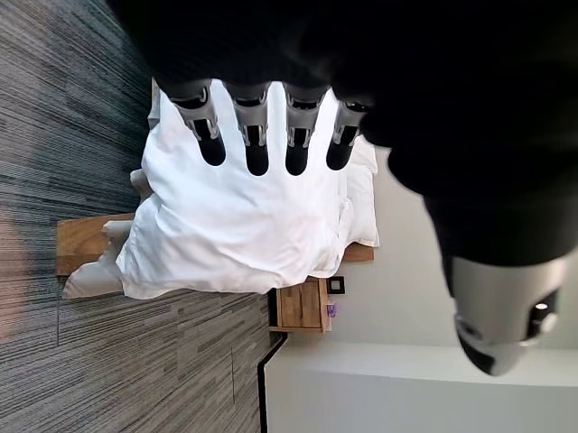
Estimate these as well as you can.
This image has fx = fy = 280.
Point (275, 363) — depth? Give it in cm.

168.3 cm

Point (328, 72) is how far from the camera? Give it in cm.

6.2 cm

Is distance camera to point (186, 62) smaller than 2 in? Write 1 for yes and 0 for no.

0

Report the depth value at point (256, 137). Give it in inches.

6.0 in

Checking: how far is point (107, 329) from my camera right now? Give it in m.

0.772 m

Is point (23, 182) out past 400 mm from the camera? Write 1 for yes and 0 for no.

1

